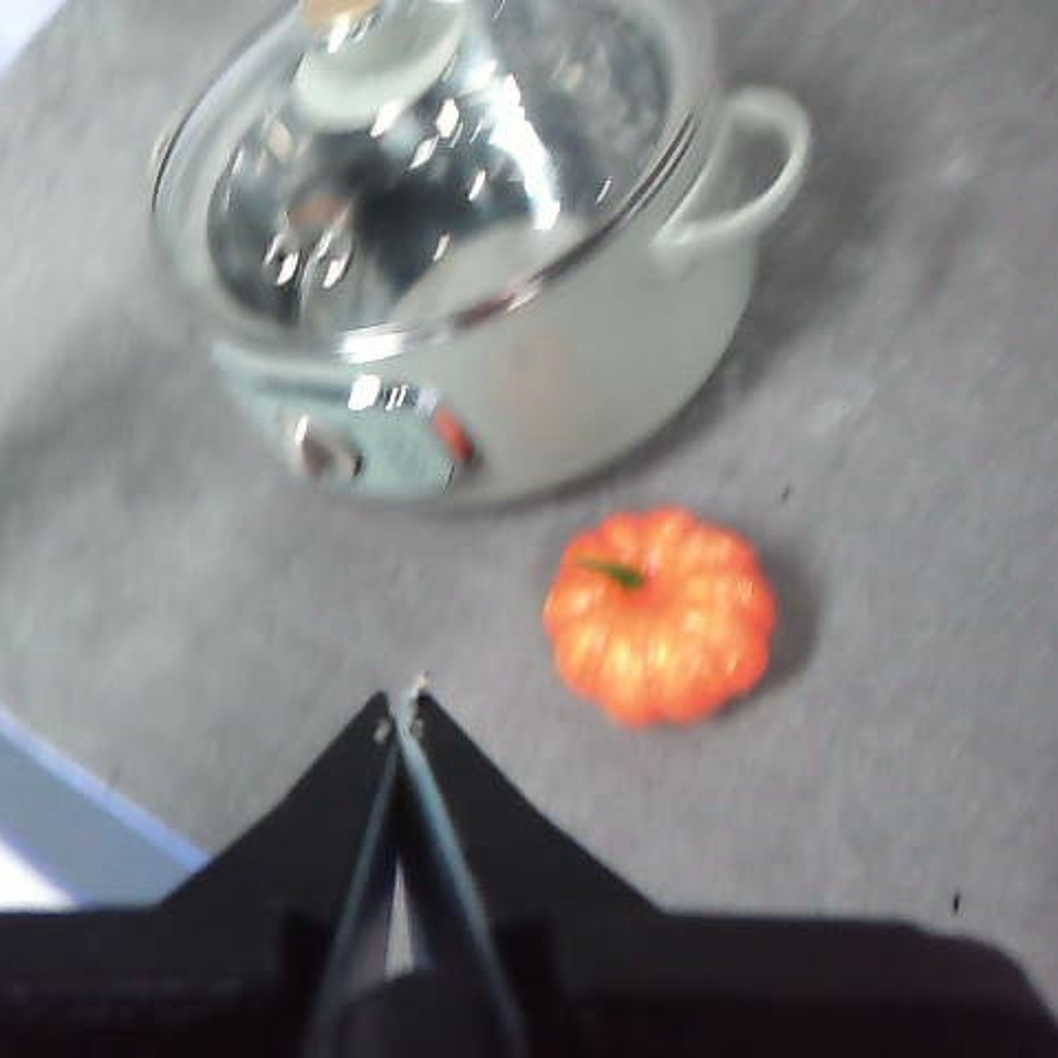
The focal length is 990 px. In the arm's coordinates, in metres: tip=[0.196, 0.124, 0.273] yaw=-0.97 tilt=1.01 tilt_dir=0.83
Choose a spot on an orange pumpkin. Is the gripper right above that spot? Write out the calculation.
Orange pumpkin: pixel (660, 607)
Spot straight below the gripper: (649, 1014)
Error right in the picture ≈ 0.027 m
Error up in the picture ≈ 0.123 m
Picture right, in the arm's axes = (cos(yaw), sin(yaw)) = (cos(-0.97), sin(-0.97)) = (0.565, -0.825)
Picture up, in the arm's axes = (-sin(yaw), cos(yaw)) = (0.825, 0.565)
Move = error right × picture right + error up × picture up = 0.027 × (0.565, -0.825) + 0.123 × (0.825, 0.565) = (0.117, 0.047) m
Goal = tip + move = (0.196, 0.124) + (0.117, 0.047) = (0.313, 0.171) m
Distance to move = √(0.117² + 0.047²) = 0.126 m
Lined up (within 0.02 m)? 0.126 ≥ 0.02, so no
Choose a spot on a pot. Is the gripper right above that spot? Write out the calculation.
Pot: pixel (459, 225)
Spot straight below the gripper: (649, 1014)
Error right in the picture ≈ -0.046 m
Error up in the picture ≈ 0.383 m
Picture right, in the arm's axes = (cos(yaw), sin(yaw)) = (cos(-0.97), sin(-0.97)) = (0.565, -0.825)
Picture up, in the arm's axes = (-sin(yaw), cos(yaw)) = (0.825, 0.565)
Move = error right × picture right + error up × picture up = -0.046 × (0.565, -0.825) + 0.383 × (0.825, 0.565) = (0.290, 0.254) m
Goal = tip + move = (0.196, 0.124) + (0.290, 0.254) = (0.486, 0.378) m
Distance to move = √(0.290² + 0.254²) = 0.386 m
Lined up (within 0.02 m)? 0.386 ≥ 0.02, so no
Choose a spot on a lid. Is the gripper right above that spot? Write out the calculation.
Lid: pixel (391, 166)
Spot straight below the gripper: (649, 1014)
Error right in the picture ≈ -0.070 m
Error up in the picture ≈ 0.386 m
Picture right, in the arm's axes = (cos(yaw), sin(yaw)) = (cos(-0.97), sin(-0.97)) = (0.565, -0.825)
Picture up, in the arm's axes = (-sin(yaw), cos(yaw)) = (0.825, 0.565)
Move = error right × picture right + error up × picture up = -0.070 × (0.565, -0.825) + 0.386 × (0.825, 0.565) = (0.279, 0.276) m
Goal = tip + move = (0.196, 0.124) + (0.279, 0.276) = (0.475, 0.400) m
Distance to move = √(0.279² + 0.276²) = 0.392 m
Lined up (within 0.02 m)? 0.392 ≥ 0.02, so no
